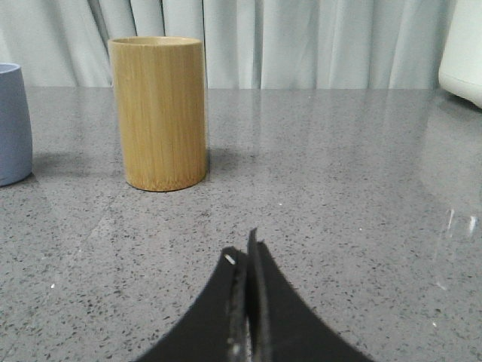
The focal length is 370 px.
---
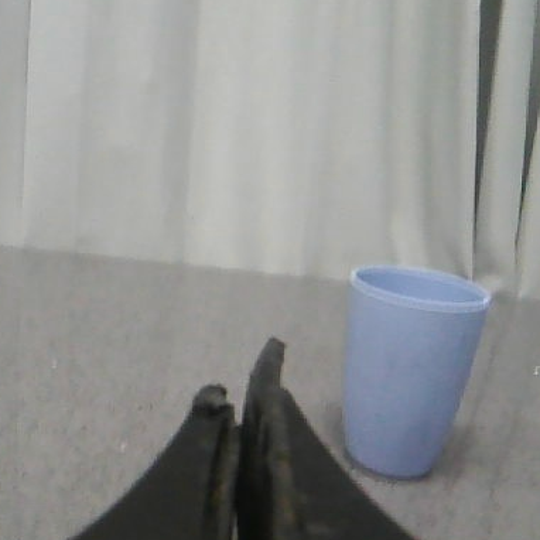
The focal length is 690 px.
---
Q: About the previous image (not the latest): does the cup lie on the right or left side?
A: left
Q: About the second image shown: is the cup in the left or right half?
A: right
